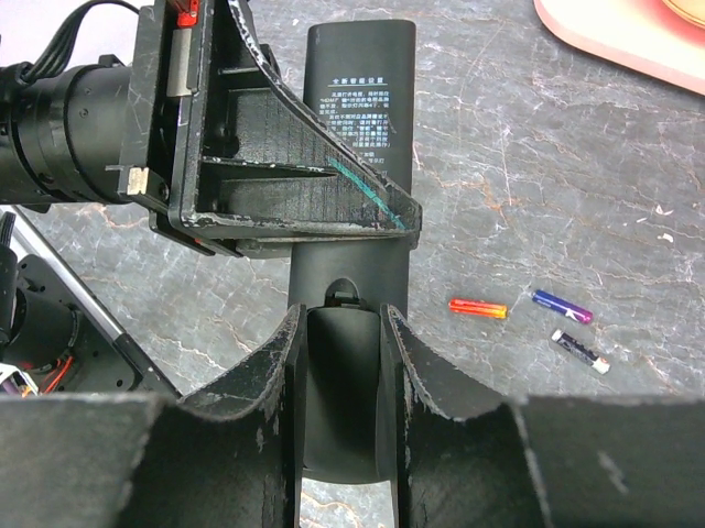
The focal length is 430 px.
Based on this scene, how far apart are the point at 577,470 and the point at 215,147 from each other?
0.499ft

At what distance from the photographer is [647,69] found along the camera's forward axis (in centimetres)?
38.3

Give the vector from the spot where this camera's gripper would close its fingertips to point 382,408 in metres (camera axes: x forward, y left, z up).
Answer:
(-0.009, -0.013, -0.029)

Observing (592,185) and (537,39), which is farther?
(537,39)

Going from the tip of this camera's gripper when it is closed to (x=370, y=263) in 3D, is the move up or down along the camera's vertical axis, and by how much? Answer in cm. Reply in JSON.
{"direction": "up", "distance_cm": 1.9}

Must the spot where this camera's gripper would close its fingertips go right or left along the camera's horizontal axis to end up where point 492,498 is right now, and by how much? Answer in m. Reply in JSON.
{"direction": "right", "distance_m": 0.017}

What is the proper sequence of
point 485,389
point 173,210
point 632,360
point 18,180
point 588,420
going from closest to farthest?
1. point 588,420
2. point 485,389
3. point 173,210
4. point 18,180
5. point 632,360

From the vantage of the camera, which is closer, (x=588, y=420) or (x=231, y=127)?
(x=588, y=420)

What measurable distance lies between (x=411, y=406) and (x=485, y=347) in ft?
0.910

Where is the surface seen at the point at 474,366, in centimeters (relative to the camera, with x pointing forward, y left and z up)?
(32.9, -9.5, -7.8)

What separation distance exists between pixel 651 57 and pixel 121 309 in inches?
20.92

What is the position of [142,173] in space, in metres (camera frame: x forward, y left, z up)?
(0.137, 0.067, 0.029)

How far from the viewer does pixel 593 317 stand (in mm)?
327

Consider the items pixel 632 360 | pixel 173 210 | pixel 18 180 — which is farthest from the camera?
pixel 632 360

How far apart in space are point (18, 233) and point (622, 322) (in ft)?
1.935

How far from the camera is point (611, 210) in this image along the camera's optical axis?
356mm

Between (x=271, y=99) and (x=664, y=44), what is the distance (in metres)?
0.396

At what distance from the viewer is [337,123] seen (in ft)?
0.557

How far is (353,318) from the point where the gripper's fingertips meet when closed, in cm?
0.4

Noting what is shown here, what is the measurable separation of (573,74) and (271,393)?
45.7cm

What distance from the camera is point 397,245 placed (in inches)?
6.32

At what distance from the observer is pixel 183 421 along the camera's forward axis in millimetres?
40

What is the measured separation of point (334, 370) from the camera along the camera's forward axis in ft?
0.495

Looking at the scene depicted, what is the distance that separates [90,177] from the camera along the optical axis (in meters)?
0.175

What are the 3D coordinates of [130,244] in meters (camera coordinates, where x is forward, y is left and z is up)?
(0.431, 0.221, 0.020)

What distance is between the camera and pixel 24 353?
13.70 inches

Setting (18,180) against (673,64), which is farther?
(673,64)
